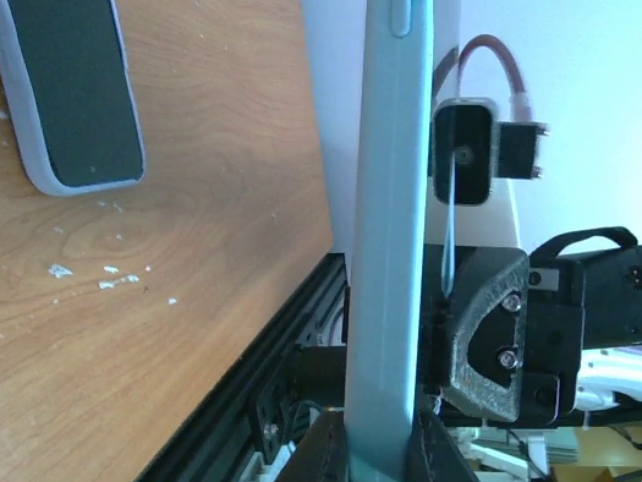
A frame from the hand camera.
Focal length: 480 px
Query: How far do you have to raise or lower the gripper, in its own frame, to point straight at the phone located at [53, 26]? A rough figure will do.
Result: It's 0.08 m up.
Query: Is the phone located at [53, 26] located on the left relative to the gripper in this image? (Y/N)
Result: Y
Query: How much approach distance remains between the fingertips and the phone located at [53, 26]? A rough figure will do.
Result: About 0.16 m, forward only.
